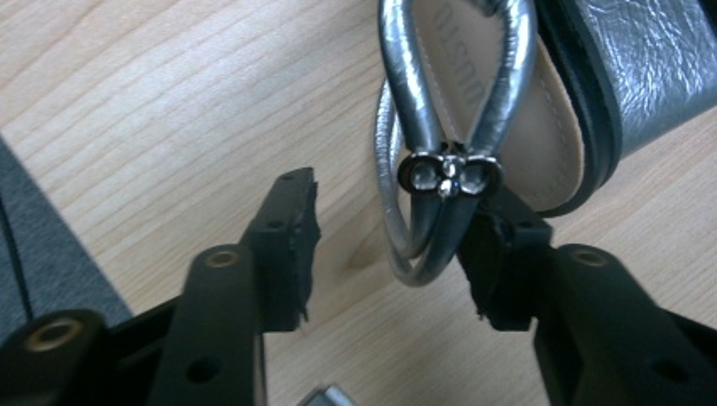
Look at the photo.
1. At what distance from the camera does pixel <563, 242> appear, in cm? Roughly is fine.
It's roughly 14cm from the lens.
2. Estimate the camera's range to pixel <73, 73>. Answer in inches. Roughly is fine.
The camera is 5in from pixel <73, 73>.
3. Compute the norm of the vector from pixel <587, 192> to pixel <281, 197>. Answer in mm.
Close to 72mm.
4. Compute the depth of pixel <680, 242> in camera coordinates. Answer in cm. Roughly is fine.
About 14cm.
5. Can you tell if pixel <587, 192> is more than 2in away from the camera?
Yes.
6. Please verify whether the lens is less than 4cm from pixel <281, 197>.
No.
